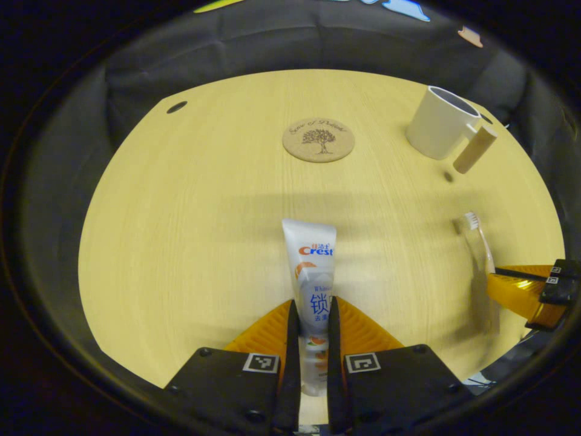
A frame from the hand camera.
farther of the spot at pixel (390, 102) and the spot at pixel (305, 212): the spot at pixel (390, 102)
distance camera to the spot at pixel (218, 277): 16.9 cm
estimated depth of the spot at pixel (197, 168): 23.1 cm
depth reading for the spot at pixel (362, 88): 31.6 cm
